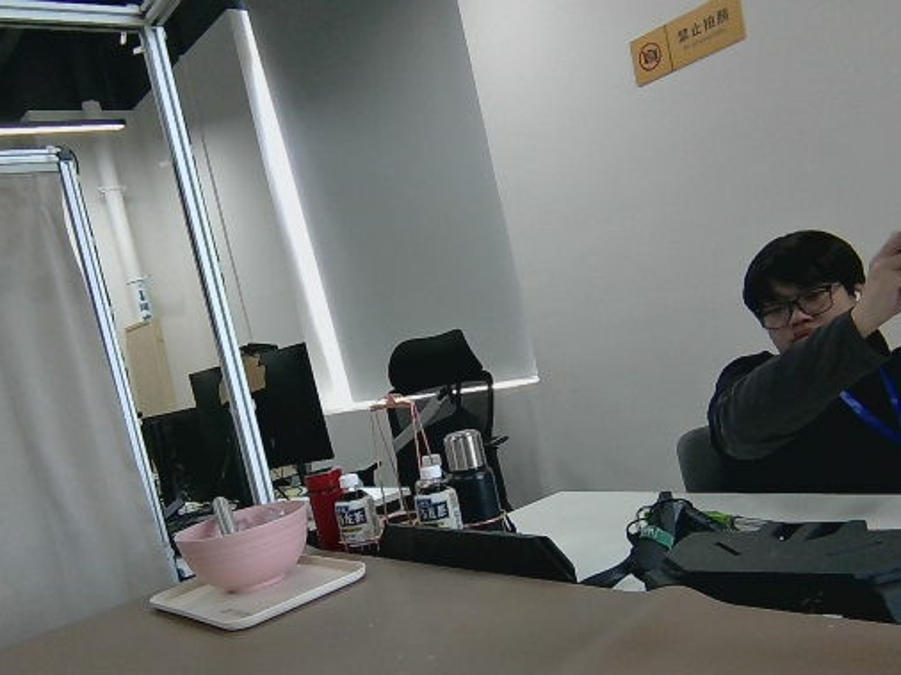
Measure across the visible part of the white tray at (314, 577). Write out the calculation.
True span ≈ 26.7 cm
Edges: (174, 613), (364, 572)
Span in the image = √((364 − 174)² + (613 − 572)²) = 194 px
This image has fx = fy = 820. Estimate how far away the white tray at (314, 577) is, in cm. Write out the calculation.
Depth = focal length × true span / span in the image = 820 × 26.7 / 194 = 112.9 cm
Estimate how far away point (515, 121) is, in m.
3.159
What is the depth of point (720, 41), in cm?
248.6
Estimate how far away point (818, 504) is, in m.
1.334
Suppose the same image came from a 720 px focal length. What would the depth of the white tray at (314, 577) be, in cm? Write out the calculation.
Depth = focal length × true span / span in the image = 720 × 26.7 / 194 = 99.1 cm
